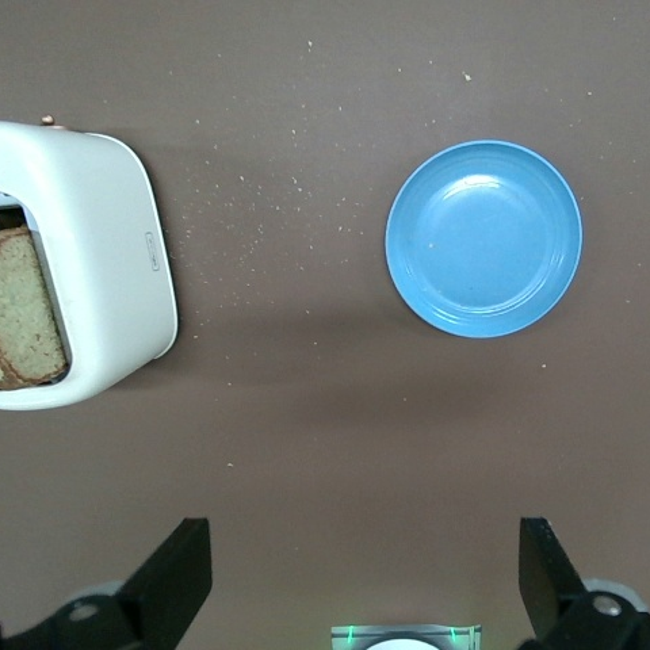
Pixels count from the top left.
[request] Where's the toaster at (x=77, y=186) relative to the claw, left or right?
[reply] left
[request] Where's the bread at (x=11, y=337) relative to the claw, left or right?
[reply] left
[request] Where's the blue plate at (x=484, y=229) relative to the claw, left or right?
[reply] right
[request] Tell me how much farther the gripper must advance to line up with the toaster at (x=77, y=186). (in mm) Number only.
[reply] 252
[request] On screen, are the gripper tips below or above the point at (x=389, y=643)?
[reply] above
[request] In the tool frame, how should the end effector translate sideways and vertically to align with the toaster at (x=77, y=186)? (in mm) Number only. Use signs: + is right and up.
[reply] -240, 153
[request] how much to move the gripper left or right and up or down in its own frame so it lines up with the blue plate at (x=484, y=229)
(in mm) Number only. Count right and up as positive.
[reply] 96, 133
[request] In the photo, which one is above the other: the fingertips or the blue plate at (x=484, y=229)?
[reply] the blue plate at (x=484, y=229)
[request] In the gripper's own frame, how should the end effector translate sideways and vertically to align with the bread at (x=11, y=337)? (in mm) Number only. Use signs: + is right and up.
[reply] -255, 40
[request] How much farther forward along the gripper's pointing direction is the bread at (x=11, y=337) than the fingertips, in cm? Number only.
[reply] 19.4
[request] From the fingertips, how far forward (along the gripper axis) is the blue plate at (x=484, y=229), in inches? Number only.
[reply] 15.4
